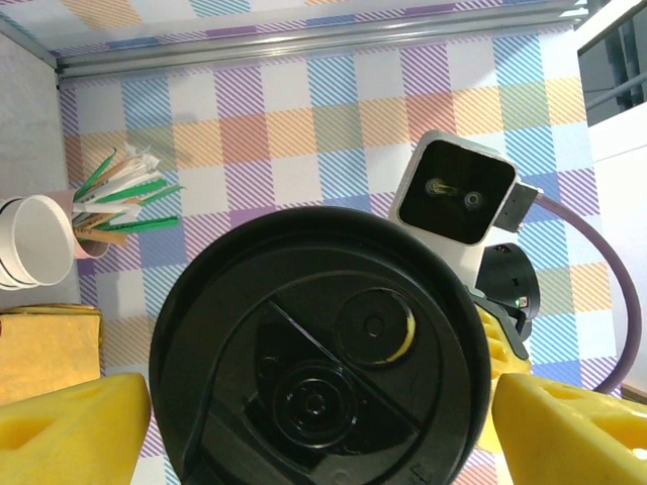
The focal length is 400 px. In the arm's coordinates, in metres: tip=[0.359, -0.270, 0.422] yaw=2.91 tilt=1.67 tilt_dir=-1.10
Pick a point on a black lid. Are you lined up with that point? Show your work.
Black lid: pixel (319, 358)
Going straight down, the gripper lands at: (266, 403)
Error right in the picture ~ -0.007 m (as if seen from straight overhead; perspective puts the point's pixel right of the landing spot)
Error up in the picture ~ -0.005 m (as if seen from straight overhead; perspective puts the point's pixel above the landing spot)
Picture right, in the arm's axes = (cos(yaw), sin(yaw)) = (cos(2.91), sin(2.91)) = (-0.973, 0.230)
Picture up, in the arm's axes = (-sin(yaw), cos(yaw)) = (-0.230, -0.973)
Move = error right * picture right + error up * picture up = -0.007 * (-0.973, 0.230) + (-0.005) * (-0.230, -0.973) = (0.008, 0.003) m
Goal = tip + move = (0.359, -0.270) + (0.008, 0.003) = (0.367, -0.267) m
Length of the move = sqrt(0.008**2 + 0.003**2) = 0.009 m
Lined up (within 0.02 m)? 0.009 < 0.02, so yes
